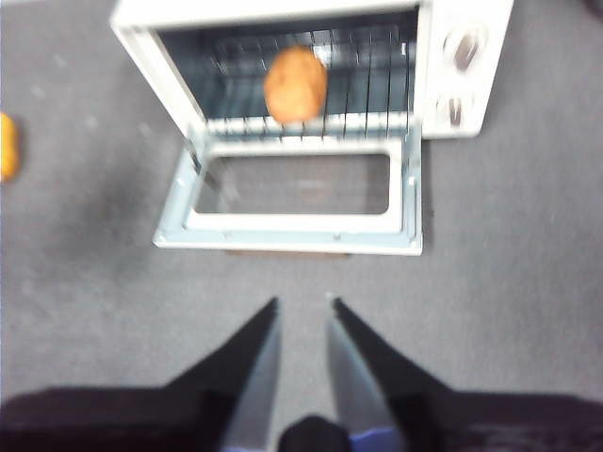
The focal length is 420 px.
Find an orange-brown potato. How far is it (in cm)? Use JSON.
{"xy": [294, 84], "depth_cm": 43.7}
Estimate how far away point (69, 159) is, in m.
0.617
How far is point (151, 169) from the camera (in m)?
0.585
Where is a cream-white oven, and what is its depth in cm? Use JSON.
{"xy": [490, 28], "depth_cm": 36.9}
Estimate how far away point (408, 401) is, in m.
0.065
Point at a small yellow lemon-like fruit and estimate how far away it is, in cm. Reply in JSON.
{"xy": [6, 145], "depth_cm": 61.4}
